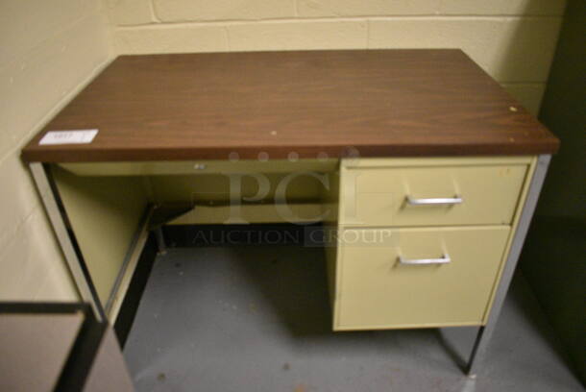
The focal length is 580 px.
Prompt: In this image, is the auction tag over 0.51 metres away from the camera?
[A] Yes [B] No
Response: A

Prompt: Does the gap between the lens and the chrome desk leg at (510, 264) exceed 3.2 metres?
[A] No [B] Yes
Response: A

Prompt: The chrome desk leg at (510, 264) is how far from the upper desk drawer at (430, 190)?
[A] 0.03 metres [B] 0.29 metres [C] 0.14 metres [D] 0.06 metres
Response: B

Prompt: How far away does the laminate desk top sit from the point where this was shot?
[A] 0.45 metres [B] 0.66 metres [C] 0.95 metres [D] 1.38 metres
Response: D

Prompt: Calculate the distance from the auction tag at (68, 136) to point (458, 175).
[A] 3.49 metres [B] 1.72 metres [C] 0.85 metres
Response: C

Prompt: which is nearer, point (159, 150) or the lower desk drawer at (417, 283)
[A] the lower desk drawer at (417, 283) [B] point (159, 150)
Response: B

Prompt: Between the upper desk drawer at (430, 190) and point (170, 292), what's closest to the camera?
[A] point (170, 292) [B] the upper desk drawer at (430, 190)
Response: B

